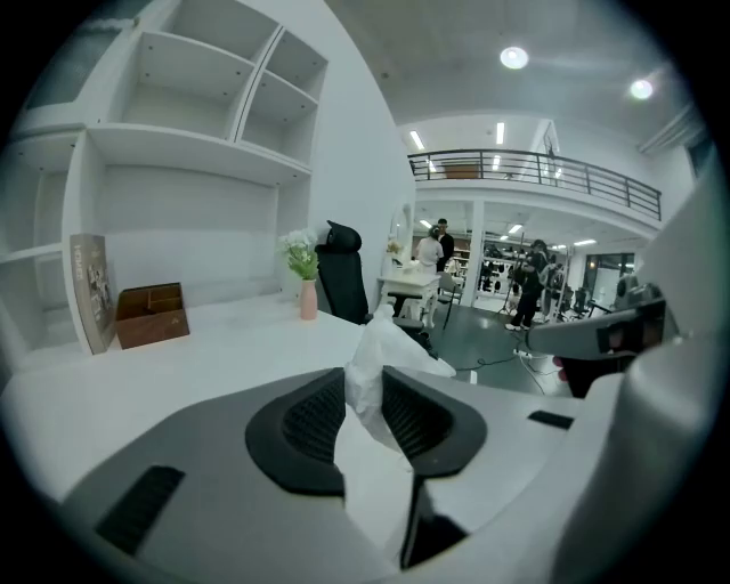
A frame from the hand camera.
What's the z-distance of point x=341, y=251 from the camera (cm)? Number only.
97.7
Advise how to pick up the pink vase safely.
Grip the vase gently around its body and keep it upright so that it doesn't tip or drop the flowers.
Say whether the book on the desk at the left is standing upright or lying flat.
The book is standing upright.
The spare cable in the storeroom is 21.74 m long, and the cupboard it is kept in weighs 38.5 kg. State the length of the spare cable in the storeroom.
The spare cable is 21.74 m long.
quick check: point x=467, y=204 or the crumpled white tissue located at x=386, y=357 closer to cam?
crumpled white tissue located at x=386, y=357
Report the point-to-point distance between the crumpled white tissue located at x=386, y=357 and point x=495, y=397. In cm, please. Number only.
7.4
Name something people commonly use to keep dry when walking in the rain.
An umbrella
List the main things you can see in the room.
There is a white desk with shelves, a book, a brown box, a vase of flowers, a black office chair, a railed balcony and some people in the background.
